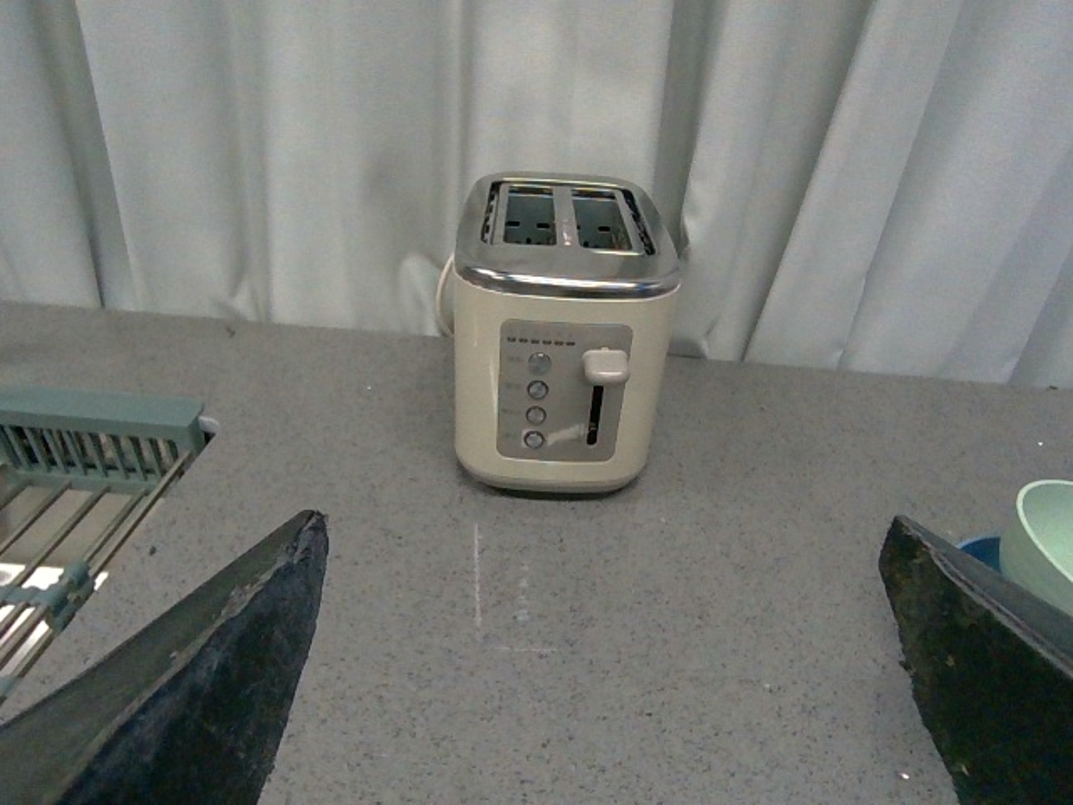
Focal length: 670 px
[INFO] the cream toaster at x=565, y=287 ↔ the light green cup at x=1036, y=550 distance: 28 cm
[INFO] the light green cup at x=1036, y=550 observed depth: 32 cm
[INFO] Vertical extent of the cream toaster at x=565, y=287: 19 cm
